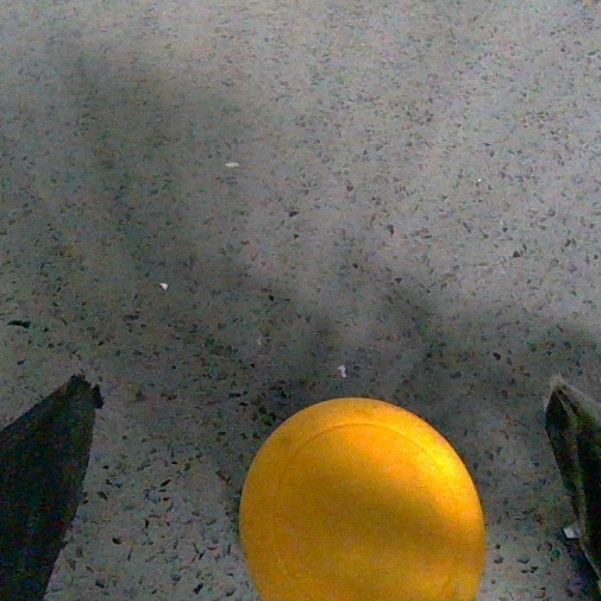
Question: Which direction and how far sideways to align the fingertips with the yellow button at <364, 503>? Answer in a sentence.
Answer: It comes to 0.6 cm right.

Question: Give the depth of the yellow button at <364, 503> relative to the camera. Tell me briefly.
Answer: Estimated at 8.2 cm.

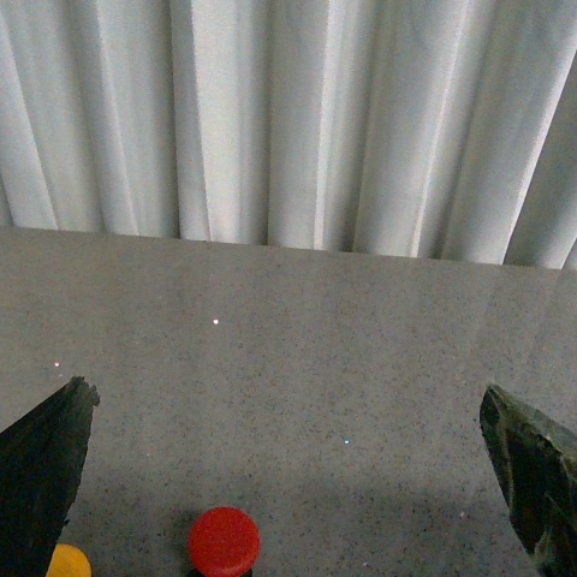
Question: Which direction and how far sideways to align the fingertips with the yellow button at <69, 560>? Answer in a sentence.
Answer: It comes to 9.2 cm left.

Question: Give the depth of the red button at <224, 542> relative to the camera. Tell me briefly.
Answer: Estimated at 24.0 cm.

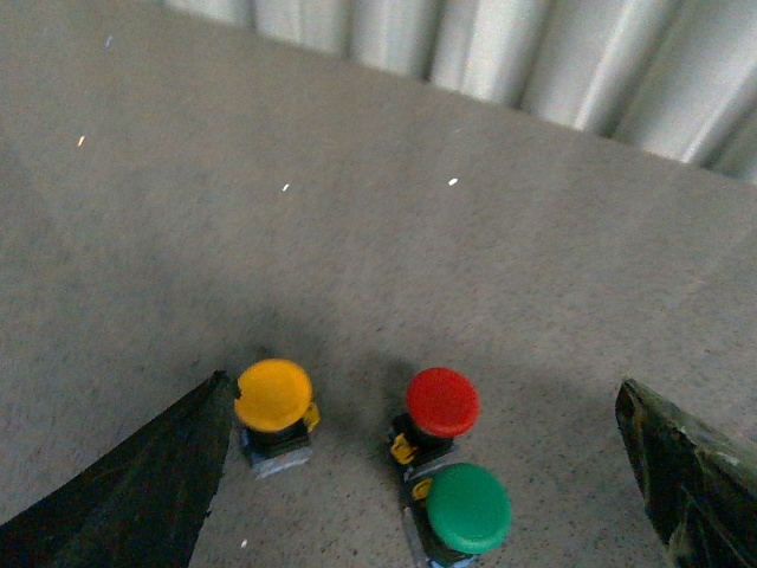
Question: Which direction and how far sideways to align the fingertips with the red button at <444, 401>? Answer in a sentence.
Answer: It comes to 2.4 cm right.

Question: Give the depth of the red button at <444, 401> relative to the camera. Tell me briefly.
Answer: Estimated at 23.4 cm.

